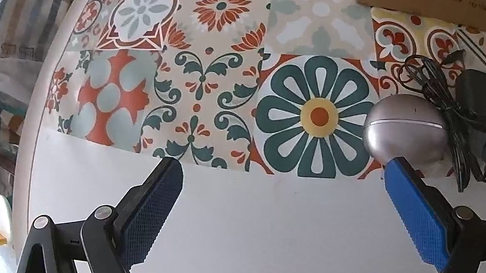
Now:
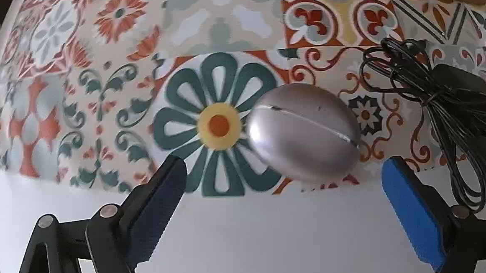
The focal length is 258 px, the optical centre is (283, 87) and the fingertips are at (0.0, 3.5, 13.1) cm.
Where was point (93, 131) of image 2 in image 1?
[189, 107]
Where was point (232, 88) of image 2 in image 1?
[332, 87]
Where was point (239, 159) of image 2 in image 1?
[334, 146]
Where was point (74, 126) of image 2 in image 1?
[167, 101]
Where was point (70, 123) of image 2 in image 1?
[162, 98]
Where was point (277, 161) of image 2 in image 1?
[380, 152]
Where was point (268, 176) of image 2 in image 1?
[356, 163]
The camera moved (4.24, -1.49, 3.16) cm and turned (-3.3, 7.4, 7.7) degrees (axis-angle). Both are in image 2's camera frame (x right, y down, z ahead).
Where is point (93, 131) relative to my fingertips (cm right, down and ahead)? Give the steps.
Match in image 1: (189, 107)
Lens distortion: too large to triangulate
Estimated depth ≈ 14.4 cm
Right of the camera ≈ -13.5 cm
Down from the camera ≈ 3.1 cm
From the fingertips = (right, down, depth) - fingertips = (-13.5, 3.1, 14.4) - (0.0, 3.5, 13.1) = (-13.5, -0.4, 1.3) cm
Between the fingers? no
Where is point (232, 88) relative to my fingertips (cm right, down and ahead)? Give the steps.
Match in image 1: (332, 87)
Lens distortion: small
With the camera's turn undone = (332, 87) rotated by (3.3, -7.4, -7.7) degrees = (297, 68)
Parallax in x = 297 - 232 = 65 px
Pixels from centre = 297 - 283 = 14 px
Depth = (focal length · move right - pixels from centre · move ahead) / parallax = (258 · 4.24 - 14 · 3.16) / 65 = (1093.92 - 44.24) / 65 = 1049.68 / 65 = 16.1 cm
Right of the camera = (x - centre x) · depth / focal length = (232 - 283) · 16.1 / 258 = -3.2 cm
Down from the camera = (y - centre y) · depth / focal length = (88 - 87) · 16.1 / 258 = 0.1 cm
From the fingertips = (right, down, depth) - fingertips = (-3.2, 0.1, 16.1) - (0.0, 3.5, 13.1) = (-3.2, -3.4, 3.0) cm
Between the fingers? no
